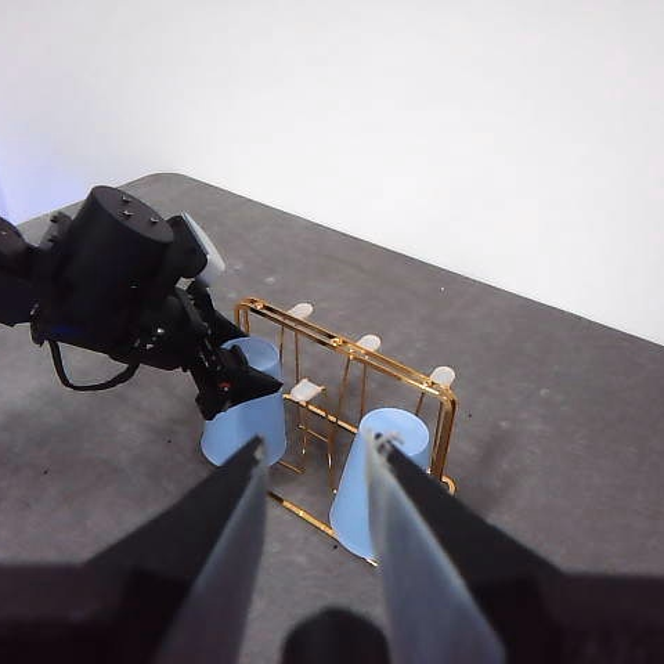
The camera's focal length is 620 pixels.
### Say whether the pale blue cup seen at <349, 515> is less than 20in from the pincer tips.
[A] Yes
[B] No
[A] Yes

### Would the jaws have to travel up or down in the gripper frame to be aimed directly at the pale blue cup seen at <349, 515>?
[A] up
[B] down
[B] down

